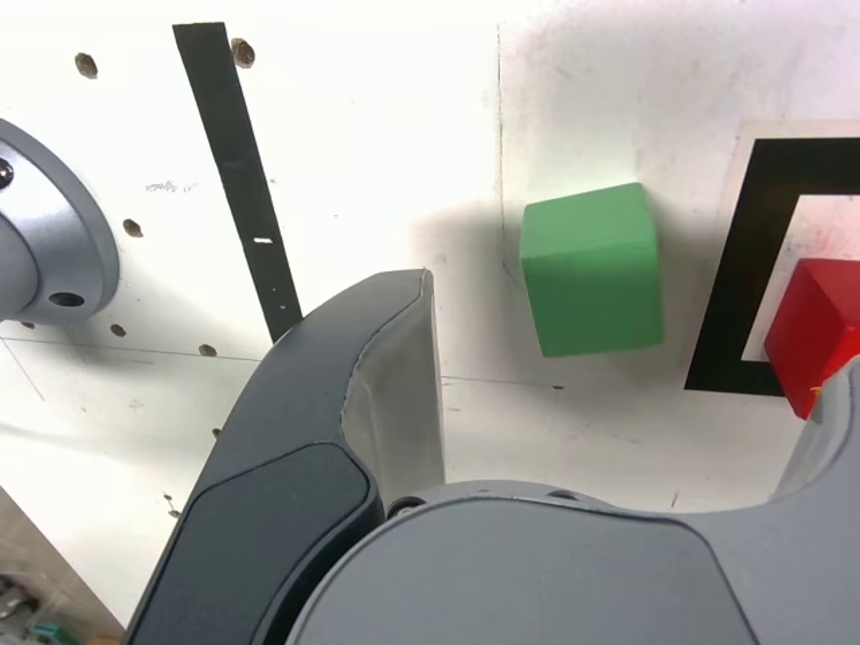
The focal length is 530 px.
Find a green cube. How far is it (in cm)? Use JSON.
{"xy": [591, 269], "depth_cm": 15.6}
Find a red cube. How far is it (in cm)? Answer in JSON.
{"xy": [819, 329], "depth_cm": 16.5}
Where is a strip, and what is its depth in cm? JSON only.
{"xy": [243, 188], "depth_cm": 21.0}
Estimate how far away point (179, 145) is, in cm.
20.4
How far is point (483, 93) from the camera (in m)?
0.171
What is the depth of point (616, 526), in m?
0.056
